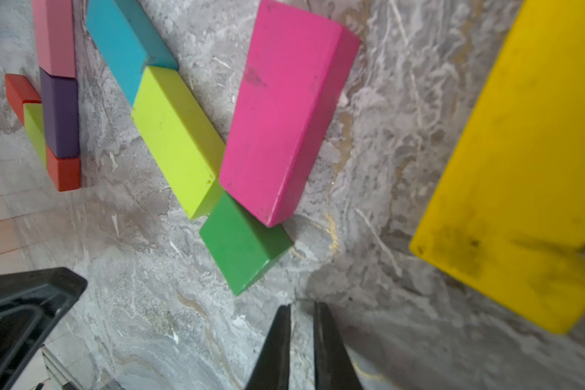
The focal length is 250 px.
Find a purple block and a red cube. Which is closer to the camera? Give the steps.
Purple block: at (59, 115), depth: about 19.4 cm
Red cube: at (63, 173), depth: about 21.4 cm
Depths: 19.4 < 21.4
Closer: purple block
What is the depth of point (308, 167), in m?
0.09
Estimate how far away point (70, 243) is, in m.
0.28
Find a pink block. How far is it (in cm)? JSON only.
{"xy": [53, 22], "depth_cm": 17.2}
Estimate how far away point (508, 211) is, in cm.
4.9
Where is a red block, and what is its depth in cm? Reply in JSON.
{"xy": [21, 93], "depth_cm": 24.5}
